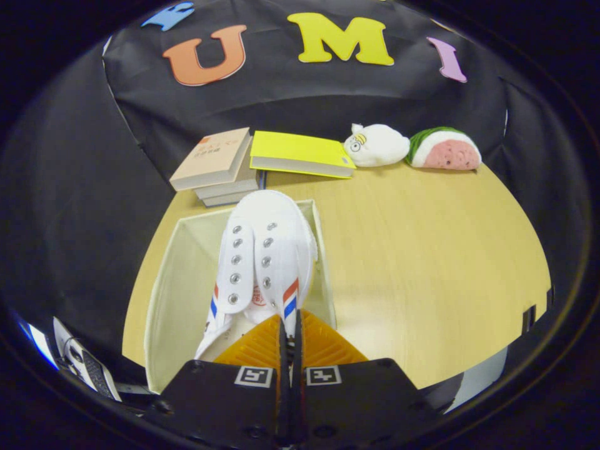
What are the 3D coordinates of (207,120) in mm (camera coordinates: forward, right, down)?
(466, -264, -355)

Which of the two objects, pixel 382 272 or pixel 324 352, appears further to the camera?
pixel 382 272

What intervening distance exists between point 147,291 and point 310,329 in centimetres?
32.7

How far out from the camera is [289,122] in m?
0.48

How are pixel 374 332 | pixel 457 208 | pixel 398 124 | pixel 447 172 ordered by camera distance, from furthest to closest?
pixel 398 124 > pixel 447 172 > pixel 457 208 > pixel 374 332

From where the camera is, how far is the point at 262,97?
422mm

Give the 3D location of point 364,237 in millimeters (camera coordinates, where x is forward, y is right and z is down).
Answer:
(278, 92, 21)

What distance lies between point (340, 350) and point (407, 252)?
209mm

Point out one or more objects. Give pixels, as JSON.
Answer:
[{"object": "white canvas lace-up shoe", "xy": [263, 257]}, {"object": "open cream storage box", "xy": [170, 294]}]

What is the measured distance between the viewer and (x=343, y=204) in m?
0.33

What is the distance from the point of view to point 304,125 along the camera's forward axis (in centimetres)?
48.3

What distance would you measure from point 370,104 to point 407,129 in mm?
130

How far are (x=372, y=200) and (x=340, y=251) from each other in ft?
0.42

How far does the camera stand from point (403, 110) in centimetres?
40.5

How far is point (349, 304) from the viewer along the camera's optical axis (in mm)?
213

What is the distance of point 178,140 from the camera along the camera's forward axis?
50.8 cm

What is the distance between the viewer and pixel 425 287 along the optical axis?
20.6cm

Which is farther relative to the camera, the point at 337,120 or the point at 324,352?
the point at 337,120
